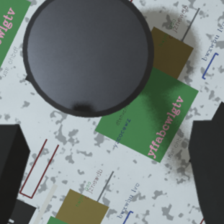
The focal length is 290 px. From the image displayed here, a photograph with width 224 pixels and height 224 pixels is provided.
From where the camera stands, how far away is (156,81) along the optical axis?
272 millimetres

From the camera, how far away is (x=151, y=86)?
0.273m

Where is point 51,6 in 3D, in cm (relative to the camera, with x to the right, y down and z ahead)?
(-3.2, -5.7, 15.7)

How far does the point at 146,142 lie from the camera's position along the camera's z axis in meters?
0.281

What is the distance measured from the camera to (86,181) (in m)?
0.287

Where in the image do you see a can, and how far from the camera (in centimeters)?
(88, 51), 16.1 centimeters

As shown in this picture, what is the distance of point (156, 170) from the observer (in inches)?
11.21

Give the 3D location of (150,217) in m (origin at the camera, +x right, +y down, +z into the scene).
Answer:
(0.039, 0.104, 0.292)

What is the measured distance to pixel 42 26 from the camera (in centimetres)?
15.9

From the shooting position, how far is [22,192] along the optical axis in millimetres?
289

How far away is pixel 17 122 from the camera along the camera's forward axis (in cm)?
27.9
